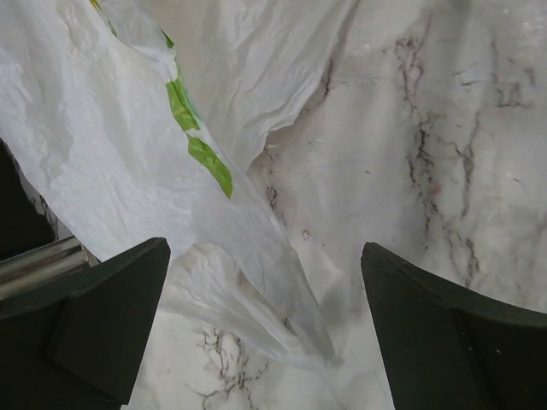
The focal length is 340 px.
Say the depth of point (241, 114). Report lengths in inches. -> Approximately 7.1 inches.
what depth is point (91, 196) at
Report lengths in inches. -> Approximately 8.7 inches.
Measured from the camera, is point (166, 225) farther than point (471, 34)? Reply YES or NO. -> YES.
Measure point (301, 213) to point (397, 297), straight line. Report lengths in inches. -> Approximately 3.3 inches.
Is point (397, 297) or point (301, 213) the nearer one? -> Point (397, 297).
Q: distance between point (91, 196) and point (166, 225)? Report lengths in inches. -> Approximately 2.4 inches.
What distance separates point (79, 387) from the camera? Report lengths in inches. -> Approximately 3.3 inches.
